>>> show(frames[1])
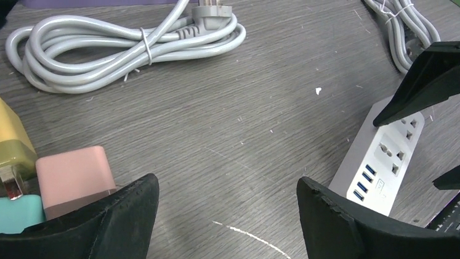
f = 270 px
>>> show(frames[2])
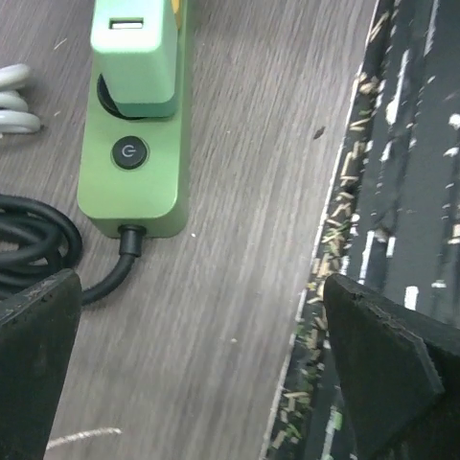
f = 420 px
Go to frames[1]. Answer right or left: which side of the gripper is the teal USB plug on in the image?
Left.
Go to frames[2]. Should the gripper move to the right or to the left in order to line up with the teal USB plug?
Left.
